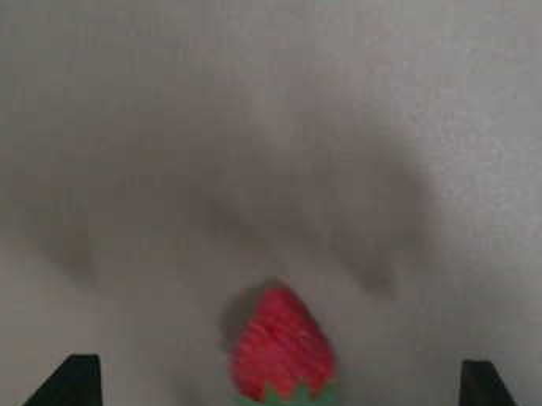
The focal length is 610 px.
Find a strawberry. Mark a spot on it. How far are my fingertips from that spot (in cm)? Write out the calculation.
Where the fingertips would meet: pixel (281, 399), depth ≈ 16.4 cm
Strawberry: pixel (281, 359), depth ≈ 18.6 cm
Ahead = object depth - fingertip depth = 18.6 - 16.4 = 2.2 cm
Right of the fingertips ≈ -0.2 cm
Down from the fingertips ≈ -0.4 cm
Total distance = sqrt(ahead^2 + right^2 + down^2) = sqrt(2.2^2 + (-0.2)^2 + (-0.4)^2) = 2.2 cm
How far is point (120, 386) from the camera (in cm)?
20.3
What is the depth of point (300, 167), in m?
0.187
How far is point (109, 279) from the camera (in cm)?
19.5
